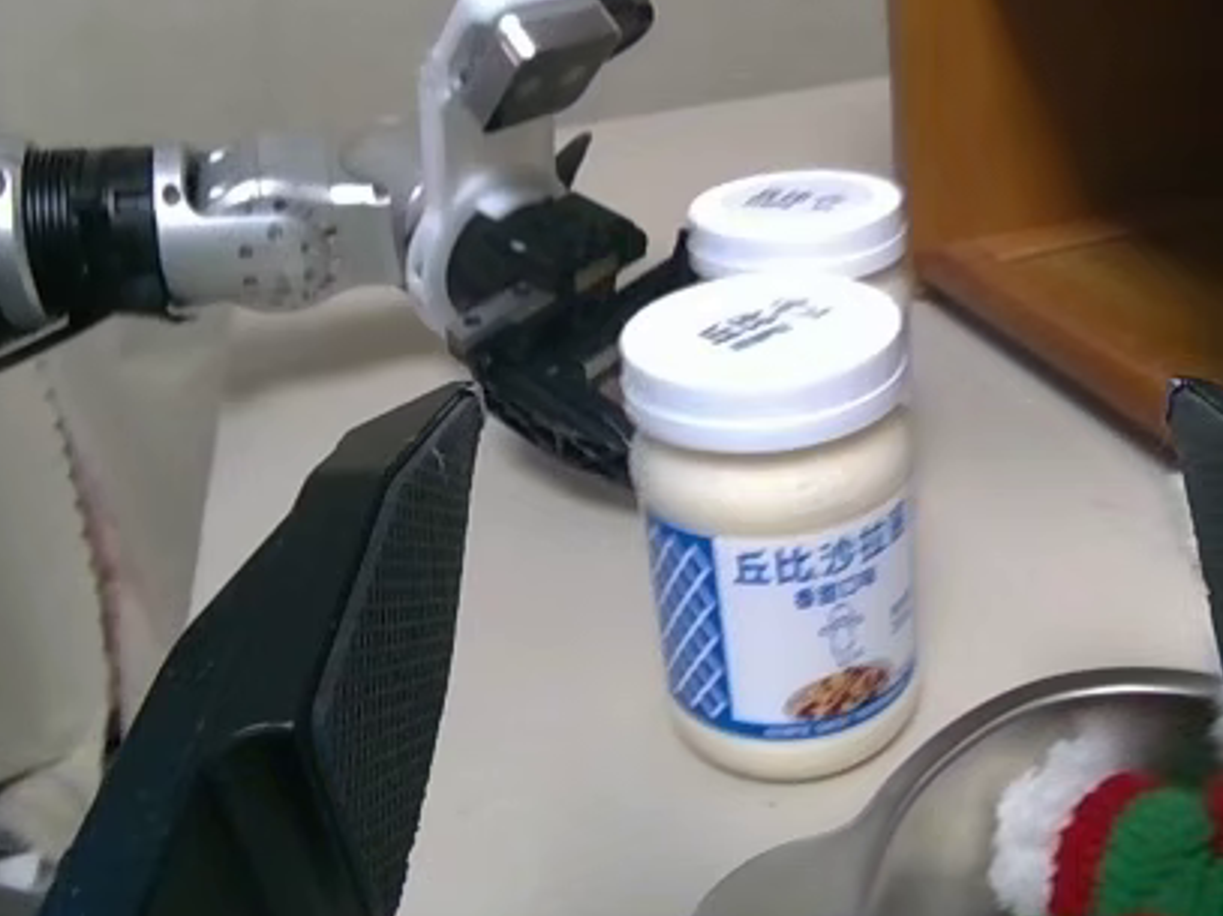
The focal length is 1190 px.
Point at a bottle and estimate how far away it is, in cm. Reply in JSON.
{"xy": [761, 376], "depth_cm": 22.4}
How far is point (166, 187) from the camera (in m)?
0.385
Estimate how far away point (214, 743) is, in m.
0.066
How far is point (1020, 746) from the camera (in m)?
0.214
